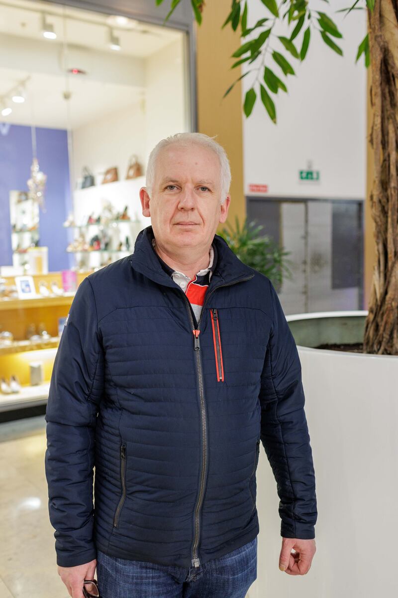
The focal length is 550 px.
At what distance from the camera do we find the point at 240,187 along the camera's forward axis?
6.75m

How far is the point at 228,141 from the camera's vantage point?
6.57 m

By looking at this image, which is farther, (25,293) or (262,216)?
(262,216)

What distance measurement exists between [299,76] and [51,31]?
3.47m

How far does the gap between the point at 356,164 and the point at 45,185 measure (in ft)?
15.7

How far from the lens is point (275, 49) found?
6.84 m

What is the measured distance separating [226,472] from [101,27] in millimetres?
5244

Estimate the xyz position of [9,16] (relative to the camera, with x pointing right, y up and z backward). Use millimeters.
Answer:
(-1698, 2532, -4926)

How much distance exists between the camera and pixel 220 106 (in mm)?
6258

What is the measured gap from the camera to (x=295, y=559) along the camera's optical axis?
1.49m

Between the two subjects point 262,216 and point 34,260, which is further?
point 262,216

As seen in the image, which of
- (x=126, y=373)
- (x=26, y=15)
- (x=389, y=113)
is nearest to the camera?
(x=126, y=373)

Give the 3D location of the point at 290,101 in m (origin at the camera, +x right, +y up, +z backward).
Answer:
(1.20, 2.58, -7.20)

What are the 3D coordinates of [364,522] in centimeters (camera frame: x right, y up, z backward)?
(49, -65, -161)

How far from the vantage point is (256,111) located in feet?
22.4

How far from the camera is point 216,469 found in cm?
126

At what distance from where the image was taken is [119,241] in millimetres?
5879

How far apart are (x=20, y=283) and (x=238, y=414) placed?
424 centimetres

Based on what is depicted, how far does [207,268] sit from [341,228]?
7101mm

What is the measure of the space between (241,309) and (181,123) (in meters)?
5.02

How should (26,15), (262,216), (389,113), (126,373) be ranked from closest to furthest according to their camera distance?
(126,373) → (389,113) → (26,15) → (262,216)

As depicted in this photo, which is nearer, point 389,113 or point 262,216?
point 389,113

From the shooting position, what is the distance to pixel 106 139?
18.6 ft
